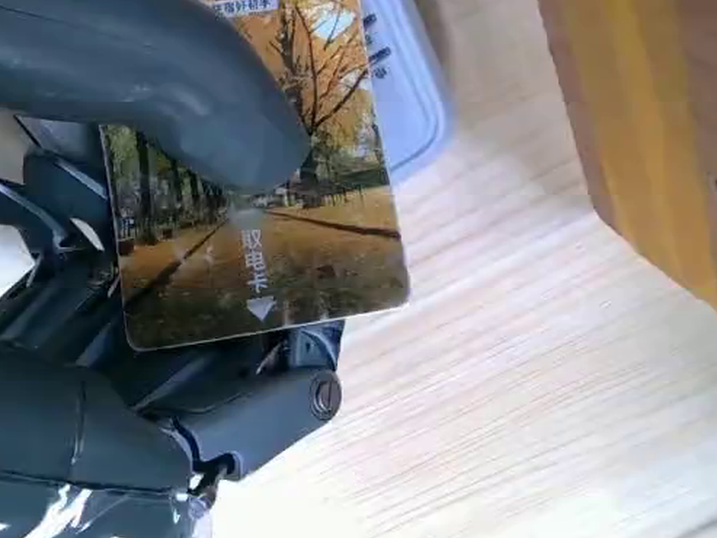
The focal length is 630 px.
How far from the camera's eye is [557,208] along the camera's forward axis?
0.955ft

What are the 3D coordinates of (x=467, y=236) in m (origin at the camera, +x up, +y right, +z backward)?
(0.015, 0.047, -0.286)

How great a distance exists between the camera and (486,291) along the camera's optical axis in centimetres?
31.0

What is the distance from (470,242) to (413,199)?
3.8 centimetres

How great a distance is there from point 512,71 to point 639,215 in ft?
0.23

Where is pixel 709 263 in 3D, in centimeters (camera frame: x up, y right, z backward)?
(0.2, 10.6, -20.5)

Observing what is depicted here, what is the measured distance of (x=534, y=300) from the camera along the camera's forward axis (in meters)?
0.32

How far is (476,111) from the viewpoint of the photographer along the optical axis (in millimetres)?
250

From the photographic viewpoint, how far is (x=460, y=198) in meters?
0.27

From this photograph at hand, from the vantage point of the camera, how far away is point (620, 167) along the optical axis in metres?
0.23

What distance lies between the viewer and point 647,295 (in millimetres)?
344

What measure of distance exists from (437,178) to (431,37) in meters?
0.06

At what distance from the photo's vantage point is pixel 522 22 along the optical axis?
23.3cm

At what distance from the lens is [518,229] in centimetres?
29.2

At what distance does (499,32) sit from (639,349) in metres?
0.22

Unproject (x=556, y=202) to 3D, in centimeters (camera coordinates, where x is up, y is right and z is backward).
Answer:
(3.0, 8.6, -28.9)
